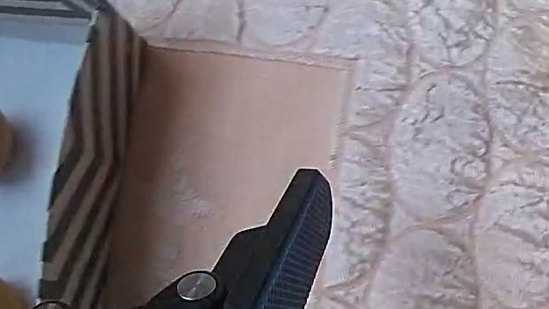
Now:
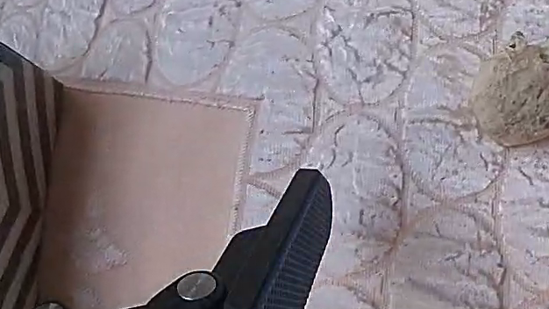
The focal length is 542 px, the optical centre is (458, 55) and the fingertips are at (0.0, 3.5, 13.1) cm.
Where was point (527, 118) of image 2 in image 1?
out of view
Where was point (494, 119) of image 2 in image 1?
out of view
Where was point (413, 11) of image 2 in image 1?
out of view
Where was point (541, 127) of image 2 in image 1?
out of view
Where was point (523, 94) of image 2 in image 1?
out of view
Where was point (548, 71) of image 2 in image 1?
out of view
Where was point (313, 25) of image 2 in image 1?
out of view
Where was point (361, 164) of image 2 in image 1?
[452, 119]
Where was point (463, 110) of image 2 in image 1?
[542, 75]
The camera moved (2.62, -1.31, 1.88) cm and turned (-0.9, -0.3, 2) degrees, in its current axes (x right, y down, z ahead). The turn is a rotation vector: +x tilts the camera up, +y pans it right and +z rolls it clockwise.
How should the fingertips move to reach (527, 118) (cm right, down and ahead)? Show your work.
In image 1: out of view, so can't triangulate
Estimated depth ≈ 13.9 cm
Right of the camera = (x - centre x) · depth / focal length = (527 - 458) · 13.9 / 542 = 1.8 cm
Down from the camera = (y - centre y) · depth / focal length = (118 - 55) · 13.9 / 542 = 1.6 cm
From the fingertips = (right, down, depth) - fingertips = (1.8, 1.6, 13.9) - (0.0, 3.5, 13.1) = (1.8, -1.9, 0.8) cm
Would closing now pinch that exact spot? maybe
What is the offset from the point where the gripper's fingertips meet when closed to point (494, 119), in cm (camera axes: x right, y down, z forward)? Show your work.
In image 1: out of view, so can't triangulate
Estimated depth ≈ 14.0 cm
Right of the camera = (x - centre x) · depth / focal length = (494 - 458) · 14.0 / 542 = 0.9 cm
Down from the camera = (y - centre y) · depth / focal length = (119 - 55) · 14.0 / 542 = 1.7 cm
From the fingertips = (right, down, depth) - fingertips = (0.9, 1.7, 14.0) - (0.0, 3.5, 13.1) = (0.9, -1.8, 0.9) cm
Would closing now pinch that exact spot? maybe
